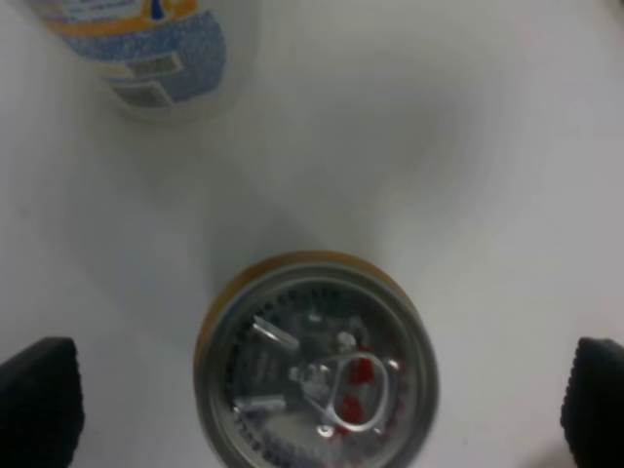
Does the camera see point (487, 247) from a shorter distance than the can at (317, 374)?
No

